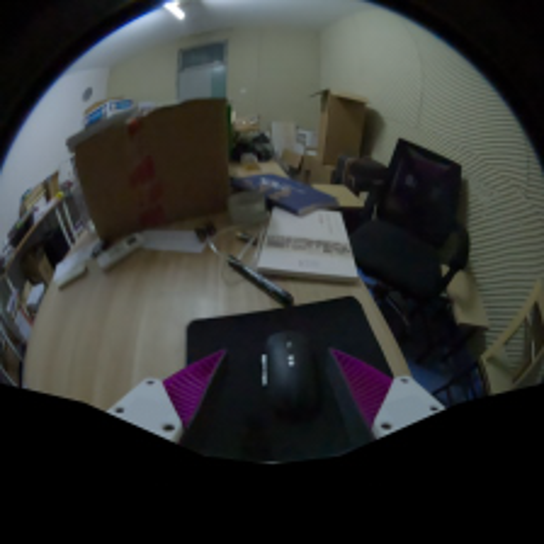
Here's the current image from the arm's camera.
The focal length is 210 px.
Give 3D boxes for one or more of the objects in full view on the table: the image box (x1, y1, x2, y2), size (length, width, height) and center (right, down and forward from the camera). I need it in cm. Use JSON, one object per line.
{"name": "black pen", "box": [228, 255, 294, 306], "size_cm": [14.0, 1.7, 1.7], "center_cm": [-2.4, 1.3, 34.2]}

